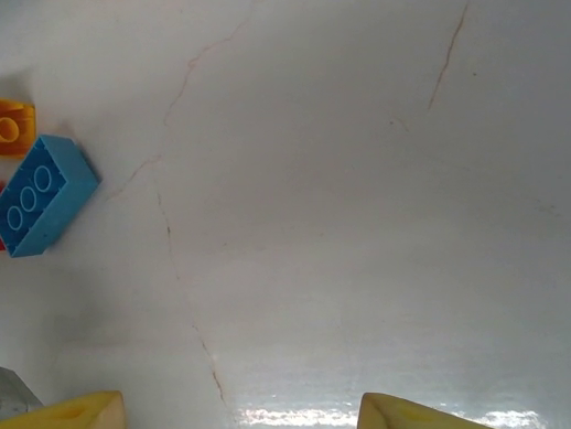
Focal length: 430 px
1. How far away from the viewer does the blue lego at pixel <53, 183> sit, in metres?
0.214 m
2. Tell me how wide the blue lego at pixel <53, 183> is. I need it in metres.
0.038 m
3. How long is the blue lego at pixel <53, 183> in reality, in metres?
0.068 m
